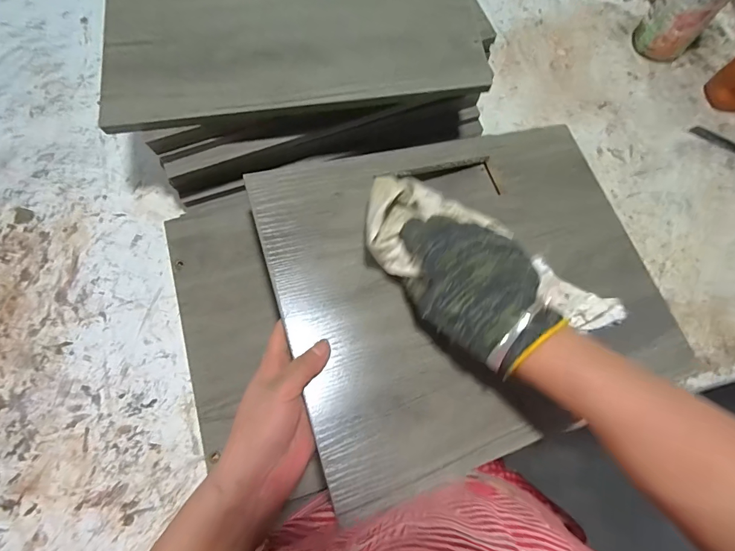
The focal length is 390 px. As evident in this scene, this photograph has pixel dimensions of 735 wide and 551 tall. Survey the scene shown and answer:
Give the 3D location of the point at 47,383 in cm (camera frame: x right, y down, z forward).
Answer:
(-34.1, 11.5, 41.5)

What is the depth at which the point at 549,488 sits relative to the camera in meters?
1.10

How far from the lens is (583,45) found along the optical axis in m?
0.56

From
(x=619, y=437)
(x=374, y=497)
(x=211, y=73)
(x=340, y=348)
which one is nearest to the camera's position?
(x=619, y=437)

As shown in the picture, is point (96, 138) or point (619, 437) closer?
point (619, 437)

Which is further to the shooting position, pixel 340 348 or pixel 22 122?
pixel 22 122

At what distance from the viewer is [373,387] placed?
319mm

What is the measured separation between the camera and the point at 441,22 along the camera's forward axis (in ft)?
1.34

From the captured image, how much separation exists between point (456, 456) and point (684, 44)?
601 millimetres

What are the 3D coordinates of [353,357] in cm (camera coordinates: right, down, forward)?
(-1.1, 6.8, 32.3)

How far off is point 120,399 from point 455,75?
18.98 inches

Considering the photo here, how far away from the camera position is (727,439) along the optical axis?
0.734 ft

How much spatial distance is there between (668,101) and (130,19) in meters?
0.67

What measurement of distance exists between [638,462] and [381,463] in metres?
0.17

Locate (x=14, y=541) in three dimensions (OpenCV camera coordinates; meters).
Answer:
(-0.341, 0.258, 0.378)

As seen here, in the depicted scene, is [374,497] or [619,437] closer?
[619,437]

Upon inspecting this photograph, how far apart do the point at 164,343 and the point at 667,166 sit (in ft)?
2.14

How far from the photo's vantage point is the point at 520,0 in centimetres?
57.9

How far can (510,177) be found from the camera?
42.3 centimetres

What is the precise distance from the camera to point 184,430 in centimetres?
40.3

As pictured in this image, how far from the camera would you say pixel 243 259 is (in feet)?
1.33

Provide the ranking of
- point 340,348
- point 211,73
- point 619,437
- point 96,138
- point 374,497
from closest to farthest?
1. point 619,437
2. point 374,497
3. point 340,348
4. point 211,73
5. point 96,138

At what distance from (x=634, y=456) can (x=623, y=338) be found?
0.17 metres
